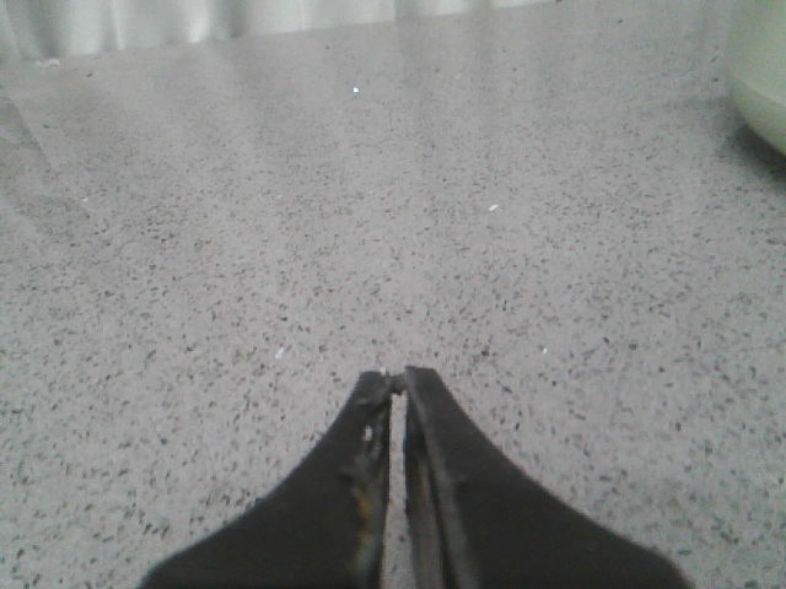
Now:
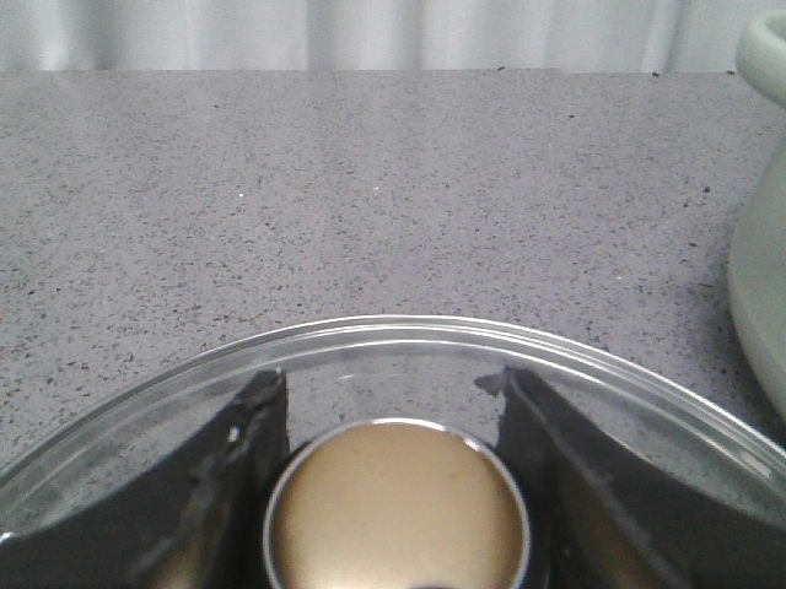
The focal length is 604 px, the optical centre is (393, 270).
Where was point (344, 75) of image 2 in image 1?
[426, 19]
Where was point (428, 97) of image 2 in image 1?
[497, 24]
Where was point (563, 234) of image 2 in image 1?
[607, 85]
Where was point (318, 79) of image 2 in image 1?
[405, 23]
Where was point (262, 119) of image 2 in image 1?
[363, 50]
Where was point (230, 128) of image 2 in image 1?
[339, 57]
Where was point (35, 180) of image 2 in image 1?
[206, 95]
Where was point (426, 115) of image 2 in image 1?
[496, 34]
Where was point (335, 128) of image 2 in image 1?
[422, 48]
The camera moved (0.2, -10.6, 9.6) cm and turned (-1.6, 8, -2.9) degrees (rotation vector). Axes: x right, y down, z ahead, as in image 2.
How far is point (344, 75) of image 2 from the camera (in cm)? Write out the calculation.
Same point in image 1: (426, 19)
Lens distortion: small
With the camera's turn undone = (426, 19) rotated by (1.6, -8, 2.9) degrees = (355, -1)
Shift in y = -1 − 75 = -76 px
Pixels from centre = -1 − 270 = -271 px
Depth = (focal length × move down − pixels from centre × move ahead) / shift = (604 × (-10.6) − (-271) × 9.6) / (-76) = (-6402.4 − (-2601.6)) / (-76) = -3800.8 / (-76) = 50.0 cm
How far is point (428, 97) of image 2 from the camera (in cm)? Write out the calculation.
Same point in image 1: (497, 24)
Lens distortion: small
With the camera's turn undone = (497, 24) rotated by (1.6, -8, 2.9) degrees = (425, 12)
Shift in y = 12 − 97 = -85 px
Pixels from centre = 12 − 270 = -258 px
Depth = (focal length × move down − pixels from centre × move ahead) / shift = (604 × (-10.6) − (-258) × 9.6) / (-85) = (-6402.4 − (-2476.8)) / (-85) = -3925.6 / (-85) = 46.2 cm
